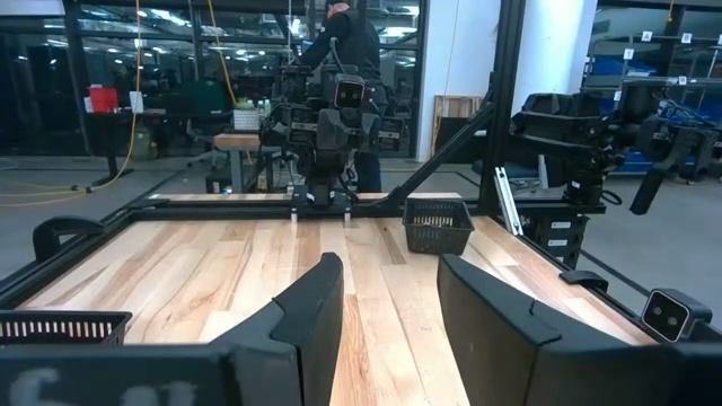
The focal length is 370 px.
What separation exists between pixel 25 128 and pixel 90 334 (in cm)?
521.5

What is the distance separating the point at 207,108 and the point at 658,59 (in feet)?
16.257

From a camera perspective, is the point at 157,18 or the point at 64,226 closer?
the point at 64,226

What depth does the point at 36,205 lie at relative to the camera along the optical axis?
3149mm

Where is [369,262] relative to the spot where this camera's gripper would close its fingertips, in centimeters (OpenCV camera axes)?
(-0.1, 6.8, 46.1)

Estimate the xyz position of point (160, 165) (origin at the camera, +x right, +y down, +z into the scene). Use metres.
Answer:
(-2.476, -0.504, 4.439)

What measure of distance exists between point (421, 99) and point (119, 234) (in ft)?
14.208

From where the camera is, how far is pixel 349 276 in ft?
1.722

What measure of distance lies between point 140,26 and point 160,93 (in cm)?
68.1

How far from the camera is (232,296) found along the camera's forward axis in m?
0.468

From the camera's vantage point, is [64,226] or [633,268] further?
[633,268]

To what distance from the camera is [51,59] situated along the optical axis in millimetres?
3860

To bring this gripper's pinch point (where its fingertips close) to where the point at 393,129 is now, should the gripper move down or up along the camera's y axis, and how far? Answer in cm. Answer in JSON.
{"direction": "up", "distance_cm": 14.5}

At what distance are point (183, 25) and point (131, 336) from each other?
4.164 metres

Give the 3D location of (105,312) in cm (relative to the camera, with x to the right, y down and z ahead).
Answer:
(-23.7, 9.8, 33.3)

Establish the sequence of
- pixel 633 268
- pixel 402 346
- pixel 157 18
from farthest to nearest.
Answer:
pixel 157 18 → pixel 633 268 → pixel 402 346

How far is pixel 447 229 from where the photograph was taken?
22.71 inches

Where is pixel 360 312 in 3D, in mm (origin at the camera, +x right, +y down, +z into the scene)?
(-3, 128, 439)

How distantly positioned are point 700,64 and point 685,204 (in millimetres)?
1830

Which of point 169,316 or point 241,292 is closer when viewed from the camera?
point 169,316

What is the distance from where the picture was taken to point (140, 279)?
1.649 ft

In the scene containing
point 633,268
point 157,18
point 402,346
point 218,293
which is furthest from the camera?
point 157,18

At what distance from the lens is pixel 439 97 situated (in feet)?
15.046

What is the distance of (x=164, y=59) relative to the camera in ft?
12.219

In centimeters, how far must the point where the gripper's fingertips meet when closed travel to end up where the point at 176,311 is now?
41.2

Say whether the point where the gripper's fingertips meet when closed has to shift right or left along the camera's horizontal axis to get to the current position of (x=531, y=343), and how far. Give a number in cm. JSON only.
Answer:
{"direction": "right", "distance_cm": 1.8}

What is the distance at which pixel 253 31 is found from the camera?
3858 mm
